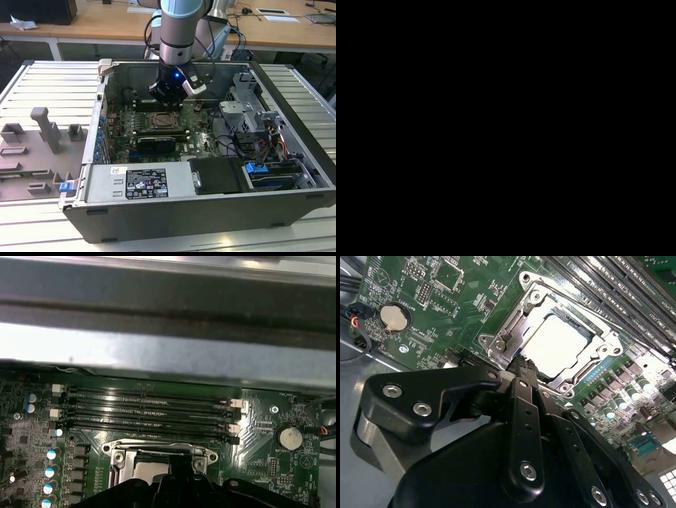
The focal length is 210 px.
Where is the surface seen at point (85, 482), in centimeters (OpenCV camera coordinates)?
(-7.1, 8.6, 18.1)

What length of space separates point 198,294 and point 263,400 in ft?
0.567

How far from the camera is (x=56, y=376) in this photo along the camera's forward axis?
7.34 inches

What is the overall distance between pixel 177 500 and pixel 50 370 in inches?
6.14

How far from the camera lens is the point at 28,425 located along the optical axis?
18.4cm

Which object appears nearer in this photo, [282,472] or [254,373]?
[254,373]

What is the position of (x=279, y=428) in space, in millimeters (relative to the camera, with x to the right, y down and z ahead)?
(100, 39, 185)

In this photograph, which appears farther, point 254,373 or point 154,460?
point 154,460

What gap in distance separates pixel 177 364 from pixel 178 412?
14.8cm

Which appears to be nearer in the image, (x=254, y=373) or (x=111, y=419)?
(x=254, y=373)

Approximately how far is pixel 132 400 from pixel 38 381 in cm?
8.7

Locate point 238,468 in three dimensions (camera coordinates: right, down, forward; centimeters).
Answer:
(6.4, 7.4, 18.3)

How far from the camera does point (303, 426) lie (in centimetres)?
18.6

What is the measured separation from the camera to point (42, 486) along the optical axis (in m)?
0.181

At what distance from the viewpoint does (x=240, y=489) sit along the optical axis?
100 mm

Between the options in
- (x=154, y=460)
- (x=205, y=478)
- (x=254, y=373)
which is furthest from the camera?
(x=154, y=460)

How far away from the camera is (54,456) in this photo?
0.175 metres

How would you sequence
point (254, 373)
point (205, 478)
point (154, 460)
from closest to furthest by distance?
point (254, 373)
point (205, 478)
point (154, 460)

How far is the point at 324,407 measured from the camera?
0.202 metres

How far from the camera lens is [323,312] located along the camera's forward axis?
38mm

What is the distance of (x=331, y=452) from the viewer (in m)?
0.200

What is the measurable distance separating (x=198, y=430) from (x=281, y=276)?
0.610 feet

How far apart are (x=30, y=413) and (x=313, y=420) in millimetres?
251
